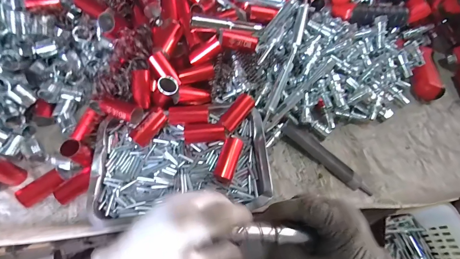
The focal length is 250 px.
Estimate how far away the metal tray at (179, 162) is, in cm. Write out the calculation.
Edges: (90, 178), (268, 157)
True size ≈ 27.5 cm
Apparent size = √((268 - 90)² + (178 - 157)²) = 179 px
Depth = focal length × true size / apparent size = 250 × 27.5 / 179 = 38.4 cm
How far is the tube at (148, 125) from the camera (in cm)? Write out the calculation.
Edges: (165, 111), (134, 142)
True size ≈ 6.6 cm
Apparent size = √((165 - 134)² + (142 - 111)²) = 44 px
Depth = focal length × true size / apparent size = 250 × 6.6 / 44 = 37.5 cm
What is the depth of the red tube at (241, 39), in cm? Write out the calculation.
Edges: (219, 38), (257, 43)
True size ≈ 6.4 cm
Apparent size = √((257 - 219)² + (43 - 38)²) = 38 px
Depth = focal length × true size / apparent size = 250 × 6.4 / 38 = 42.1 cm
